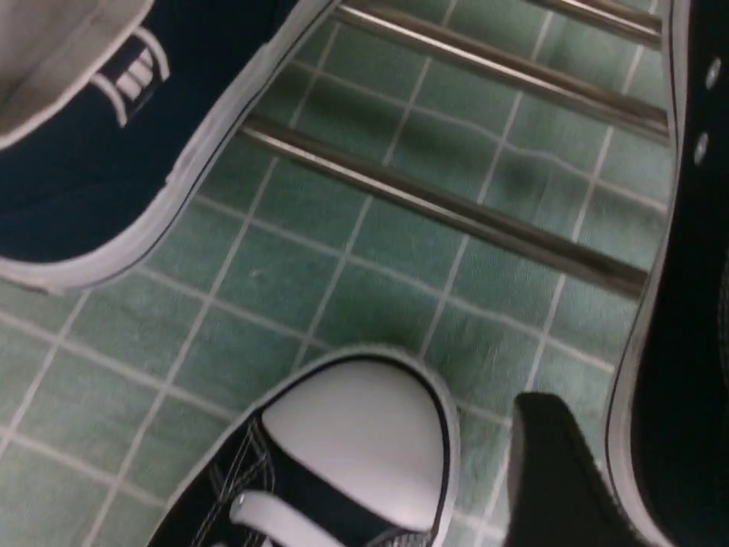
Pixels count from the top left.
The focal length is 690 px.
> Depth estimate for pixel (649, 248), please.
1: 11.5 cm 2: 30.2 cm 3: 18.6 cm
2
> Compute the depth of pixel (115, 421) in camera coordinates.
1: 48.1 cm 2: 26.7 cm 3: 8.3 cm 4: 14.9 cm
2
> Distance, pixel (78, 352) to pixel (649, 248)?
1: 24.4 cm 2: 6.0 cm 3: 12.1 cm
1
> Estimate the camera's range to pixel (541, 158).
1: 31.3 cm 2: 68.4 cm
1
> Estimate how far from the lens pixel (551, 372) is.
1: 46.0 cm 2: 28.3 cm
2
> How far does pixel (204, 201) lie from the point of view of this shot?
1: 18.1 cm 2: 29.8 cm
2
> Along the viewing direction, how far away is pixel (320, 194)?
1: 30.1 cm 2: 15.3 cm 3: 21.5 cm
1
